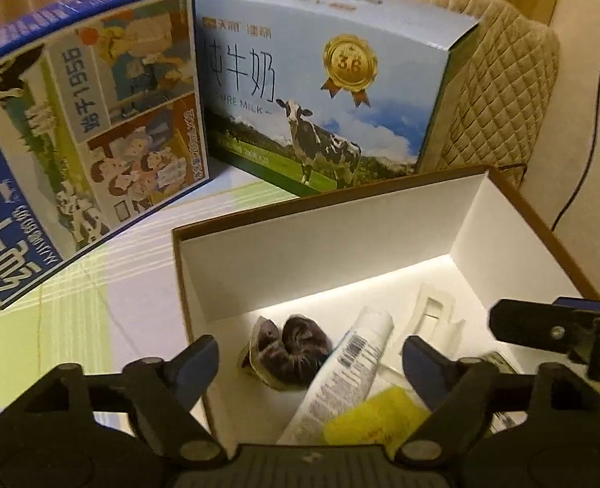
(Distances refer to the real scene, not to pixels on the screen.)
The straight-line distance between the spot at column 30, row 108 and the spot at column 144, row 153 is 12.5 cm.
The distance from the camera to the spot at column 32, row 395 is 7.0 cm.
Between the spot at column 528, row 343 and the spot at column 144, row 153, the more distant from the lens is the spot at column 144, row 153.
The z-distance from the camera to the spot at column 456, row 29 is 24.5 cm.
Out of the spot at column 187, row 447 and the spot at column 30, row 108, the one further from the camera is the spot at column 30, row 108.
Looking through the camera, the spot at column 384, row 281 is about 33.8 cm away.
